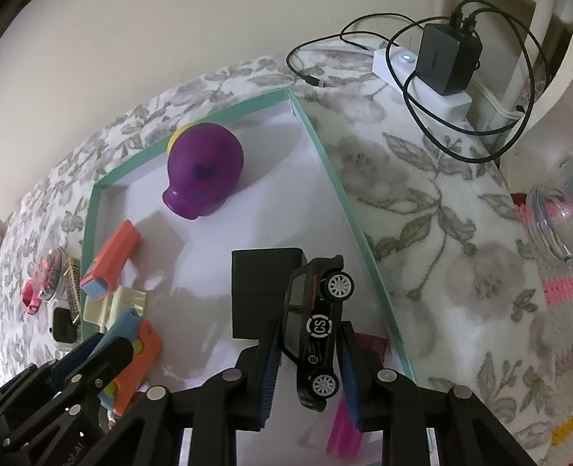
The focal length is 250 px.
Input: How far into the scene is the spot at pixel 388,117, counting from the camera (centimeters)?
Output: ~20.8cm
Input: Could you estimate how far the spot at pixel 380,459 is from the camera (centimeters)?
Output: ~9.5cm
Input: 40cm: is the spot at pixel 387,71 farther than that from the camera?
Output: no
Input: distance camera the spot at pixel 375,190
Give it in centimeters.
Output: ~17.8cm
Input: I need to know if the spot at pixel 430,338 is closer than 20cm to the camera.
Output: yes
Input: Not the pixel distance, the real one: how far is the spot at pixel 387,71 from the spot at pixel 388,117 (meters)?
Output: ~0.068m
